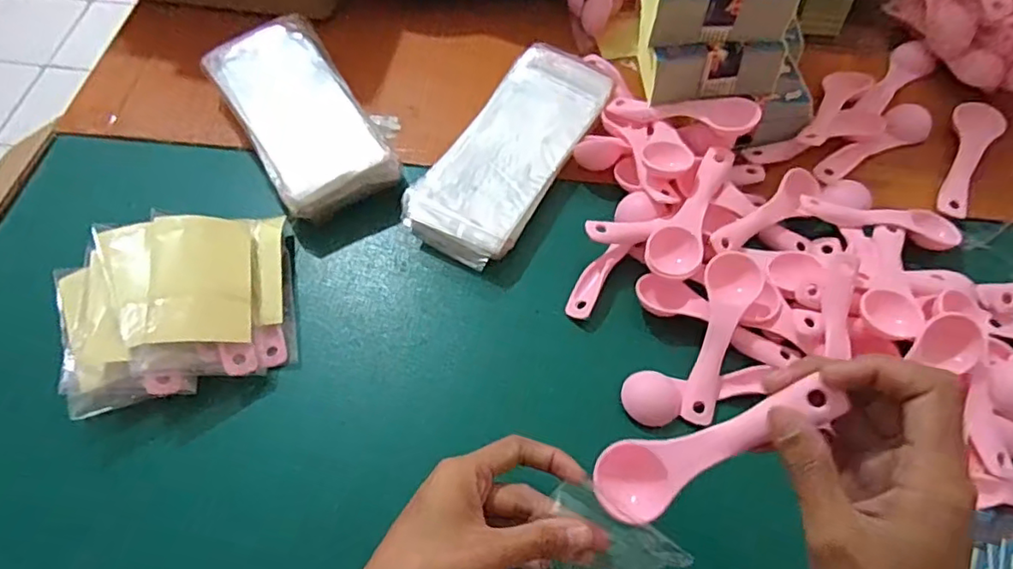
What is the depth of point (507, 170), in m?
0.438
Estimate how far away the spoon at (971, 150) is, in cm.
45.4
